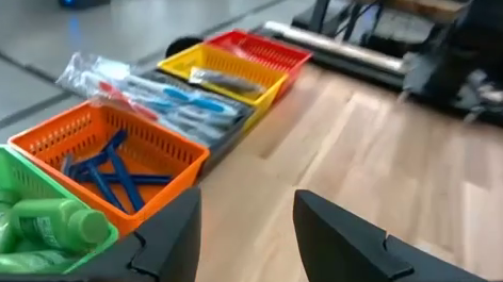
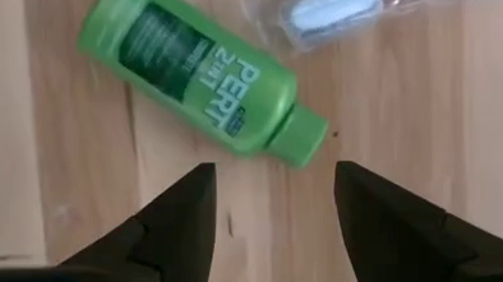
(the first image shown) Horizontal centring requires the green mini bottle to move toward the right.
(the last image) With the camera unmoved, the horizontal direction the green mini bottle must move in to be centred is right.
